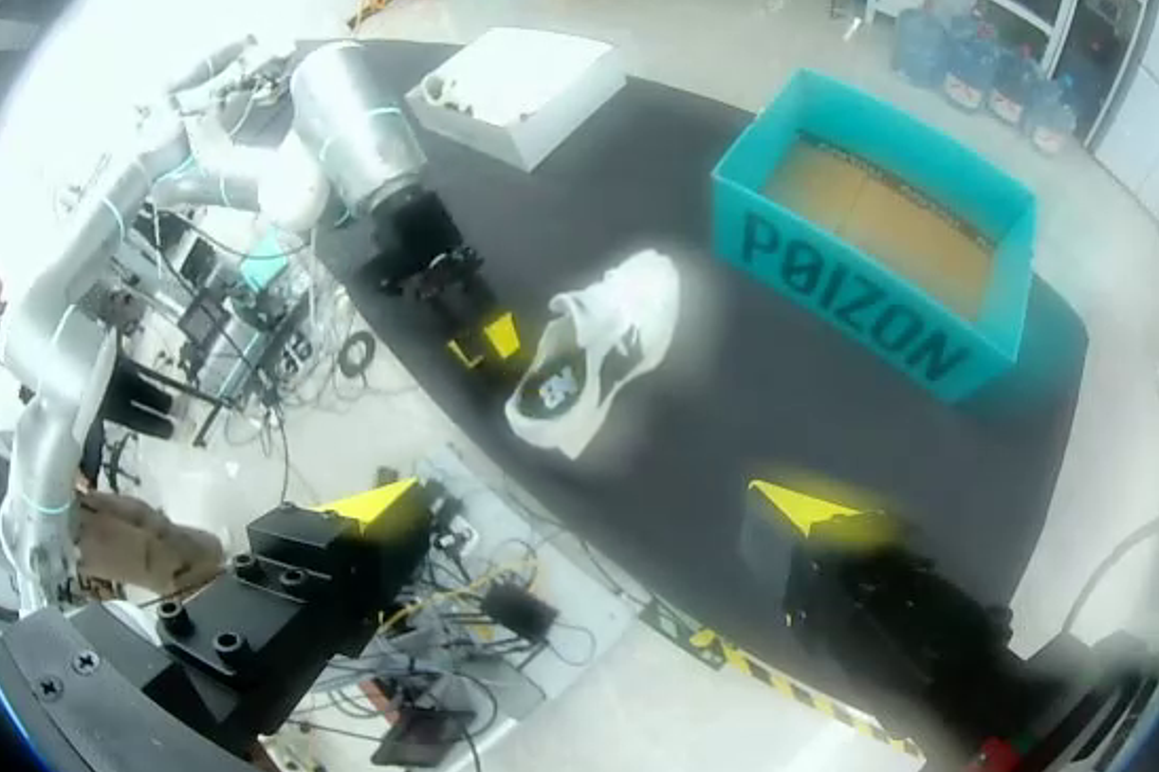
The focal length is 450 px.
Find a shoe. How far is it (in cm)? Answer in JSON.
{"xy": [612, 331], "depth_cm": 48.9}
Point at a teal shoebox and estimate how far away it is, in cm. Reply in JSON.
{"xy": [908, 163], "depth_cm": 51.5}
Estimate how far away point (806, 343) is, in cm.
52.1
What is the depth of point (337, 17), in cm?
326.9
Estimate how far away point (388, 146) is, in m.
0.368
